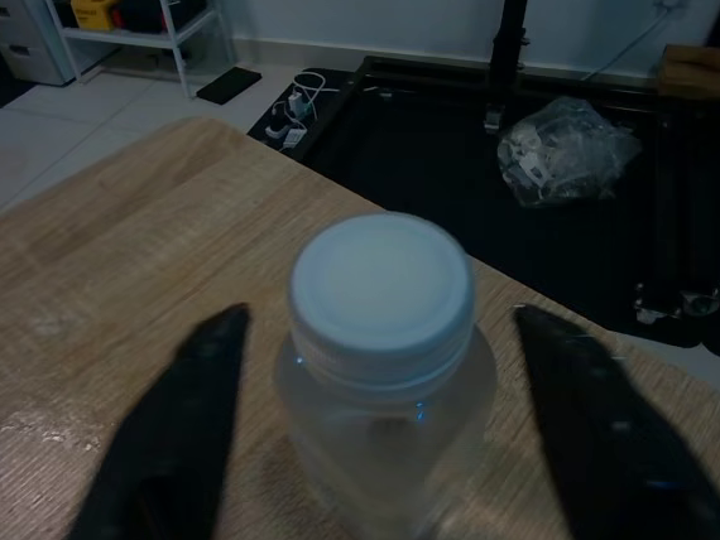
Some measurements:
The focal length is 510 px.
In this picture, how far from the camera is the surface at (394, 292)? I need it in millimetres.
93mm.
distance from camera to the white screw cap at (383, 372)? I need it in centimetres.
8.8cm.
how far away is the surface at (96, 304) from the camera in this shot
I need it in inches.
10.4in.
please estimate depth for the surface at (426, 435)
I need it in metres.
0.108m.
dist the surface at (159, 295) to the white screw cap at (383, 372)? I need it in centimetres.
21.1cm.
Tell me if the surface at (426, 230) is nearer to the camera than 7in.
Yes.
